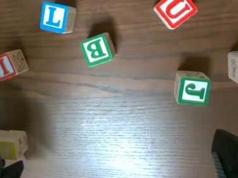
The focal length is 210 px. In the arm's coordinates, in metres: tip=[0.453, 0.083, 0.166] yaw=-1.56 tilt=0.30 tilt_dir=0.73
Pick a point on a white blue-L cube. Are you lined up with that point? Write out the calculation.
White blue-L cube: at (57, 16)
Spot straight below the gripper: (127, 77)
Error right in the picture ≈ -0.076 m
Error up in the picture ≈ 0.071 m
Picture right, in the arm's axes = (cos(yaw), sin(yaw)) = (cos(-1.56), sin(-1.56)) = (0.011, -1.000)
Picture up, in the arm's axes = (-sin(yaw), cos(yaw)) = (1.000, 0.011)
Move = error right * picture right + error up * picture up = -0.076 * (0.011, -1.000) + 0.071 * (1.000, 0.011) = (0.070, 0.077) m
New position = tip + move = (0.453, 0.083) + (0.070, 0.077) = (0.523, 0.160) m
Length of the move = sqrt(0.070^2 + 0.077^2) = 0.104 m
Lined up (within 0.02 m)? 0.104 >= 0.02, so no
